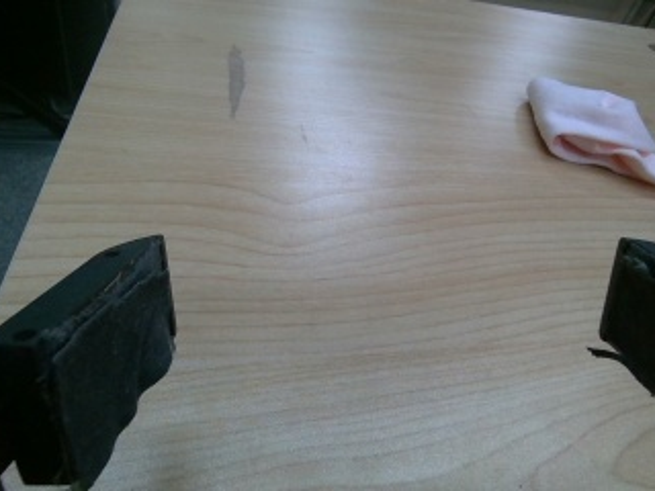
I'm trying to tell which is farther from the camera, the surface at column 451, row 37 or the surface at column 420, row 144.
the surface at column 451, row 37

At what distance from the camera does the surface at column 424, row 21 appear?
39.4 cm

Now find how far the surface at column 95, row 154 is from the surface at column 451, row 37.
31.1 cm

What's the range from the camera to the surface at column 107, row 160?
18.5 cm

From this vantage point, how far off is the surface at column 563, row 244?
19.7 cm

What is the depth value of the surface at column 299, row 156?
21.0 cm

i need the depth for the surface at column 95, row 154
18.7 cm

